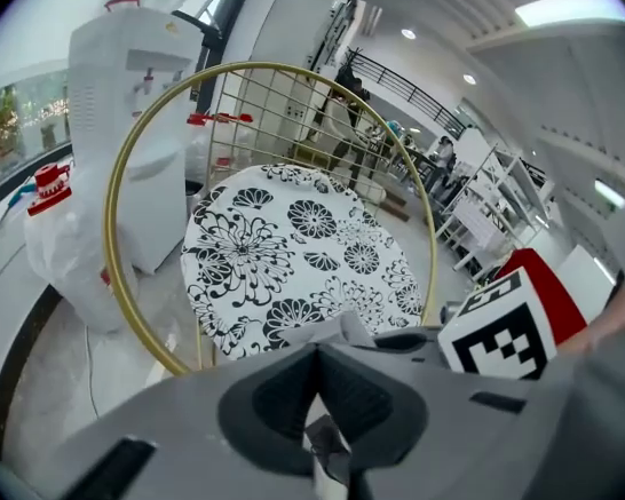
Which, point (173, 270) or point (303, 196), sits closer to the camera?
point (303, 196)

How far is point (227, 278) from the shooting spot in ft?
0.870

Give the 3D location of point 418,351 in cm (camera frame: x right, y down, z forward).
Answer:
(10.3, 9.9, 13.5)

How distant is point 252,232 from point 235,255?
0.071 m

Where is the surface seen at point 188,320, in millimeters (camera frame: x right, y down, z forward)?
(-648, 361, 746)

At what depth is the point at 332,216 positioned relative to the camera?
485 mm

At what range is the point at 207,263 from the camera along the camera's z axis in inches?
10.16

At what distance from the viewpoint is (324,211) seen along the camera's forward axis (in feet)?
1.575

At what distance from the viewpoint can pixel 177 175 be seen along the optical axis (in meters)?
0.783

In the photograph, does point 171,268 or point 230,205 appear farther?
point 171,268

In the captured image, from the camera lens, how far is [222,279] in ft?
0.854

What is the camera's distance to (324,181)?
483mm

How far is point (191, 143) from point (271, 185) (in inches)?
45.87

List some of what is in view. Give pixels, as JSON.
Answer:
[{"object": "cloth", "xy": [348, 331]}, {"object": "white water dispenser", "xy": [126, 70]}]

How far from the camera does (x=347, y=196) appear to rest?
0.519 meters

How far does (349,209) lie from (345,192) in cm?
5.7

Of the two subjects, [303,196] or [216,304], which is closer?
[216,304]

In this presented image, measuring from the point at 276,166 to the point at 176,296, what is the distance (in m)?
0.894
